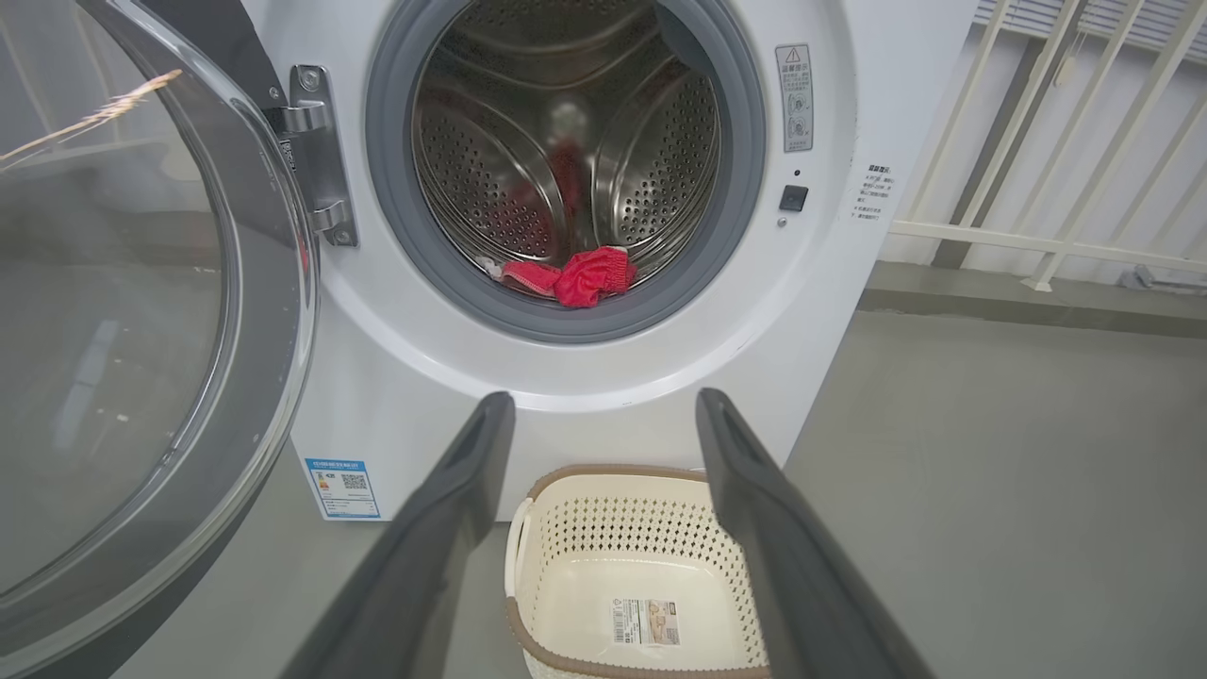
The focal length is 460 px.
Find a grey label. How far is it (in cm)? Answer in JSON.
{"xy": [789, 53], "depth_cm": 35.7}
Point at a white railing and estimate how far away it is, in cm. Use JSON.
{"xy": [1062, 246], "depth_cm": 145.7}
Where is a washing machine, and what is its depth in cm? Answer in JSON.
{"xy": [333, 147], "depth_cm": 36.4}
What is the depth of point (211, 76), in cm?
19.4
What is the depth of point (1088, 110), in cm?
126.3
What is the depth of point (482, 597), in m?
0.55
